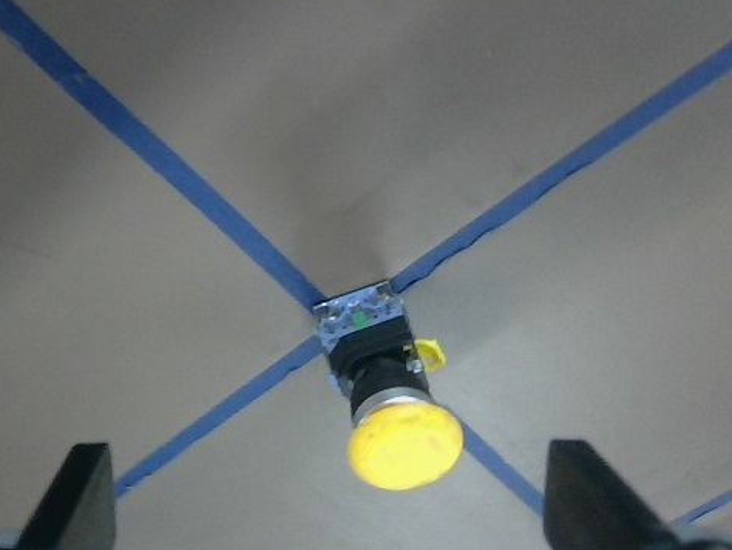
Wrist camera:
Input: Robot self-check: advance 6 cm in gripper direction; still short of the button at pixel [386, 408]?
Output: Yes
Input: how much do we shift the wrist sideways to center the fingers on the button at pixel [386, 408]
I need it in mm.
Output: Right 23 mm
